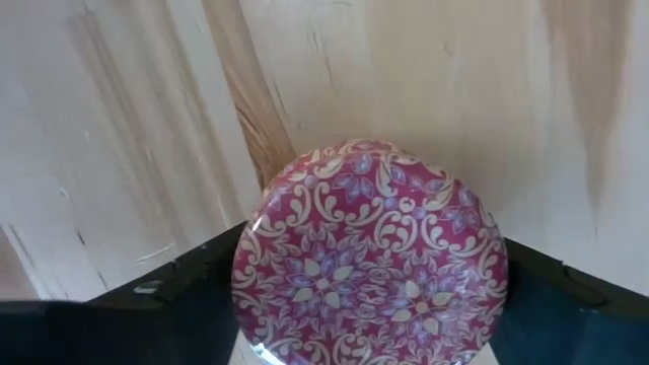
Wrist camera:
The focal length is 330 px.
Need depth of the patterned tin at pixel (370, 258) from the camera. That's 7.3 cm.
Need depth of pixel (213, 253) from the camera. That's 8.0 cm.
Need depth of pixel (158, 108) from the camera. That's 9.7 cm.
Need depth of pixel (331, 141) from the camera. That's 10.1 cm.
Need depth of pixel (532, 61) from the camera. That's 9.7 cm.
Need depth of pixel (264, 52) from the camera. That's 9.5 cm.
